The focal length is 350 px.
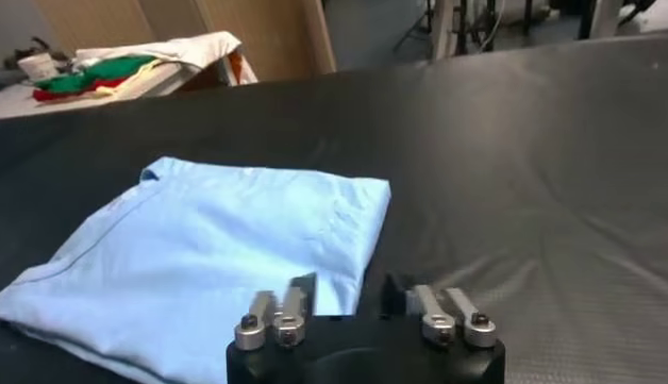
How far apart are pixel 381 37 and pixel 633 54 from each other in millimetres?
3536

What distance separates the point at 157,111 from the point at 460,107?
20.69 inches

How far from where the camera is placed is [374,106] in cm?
44.8

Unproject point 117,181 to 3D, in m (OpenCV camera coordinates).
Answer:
(-0.279, -0.014, 0.449)

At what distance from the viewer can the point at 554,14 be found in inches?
119.28

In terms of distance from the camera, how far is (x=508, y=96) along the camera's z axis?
392 millimetres

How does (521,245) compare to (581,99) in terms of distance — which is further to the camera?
(581,99)

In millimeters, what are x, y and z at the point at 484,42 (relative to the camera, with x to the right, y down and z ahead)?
(882, -879, 2052)

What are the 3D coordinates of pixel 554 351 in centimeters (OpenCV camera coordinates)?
(11.3, 8.2, 17.5)

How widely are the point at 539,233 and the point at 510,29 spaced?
3.360m

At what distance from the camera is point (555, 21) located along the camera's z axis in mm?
2882

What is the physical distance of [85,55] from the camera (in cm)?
96.2

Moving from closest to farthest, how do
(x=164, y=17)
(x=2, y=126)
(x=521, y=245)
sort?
1. (x=521, y=245)
2. (x=2, y=126)
3. (x=164, y=17)

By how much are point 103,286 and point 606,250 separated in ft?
1.143

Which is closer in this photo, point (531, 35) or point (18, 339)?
point (18, 339)

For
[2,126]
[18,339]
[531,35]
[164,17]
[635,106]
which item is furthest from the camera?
[531,35]

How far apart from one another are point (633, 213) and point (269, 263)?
0.840 feet

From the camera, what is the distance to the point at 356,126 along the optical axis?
1.371 feet

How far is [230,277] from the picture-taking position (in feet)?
0.866

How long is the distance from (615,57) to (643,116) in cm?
13.9

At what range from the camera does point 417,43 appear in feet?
10.638

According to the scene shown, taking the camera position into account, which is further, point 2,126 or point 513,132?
point 2,126

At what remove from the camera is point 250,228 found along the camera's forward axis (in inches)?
10.56
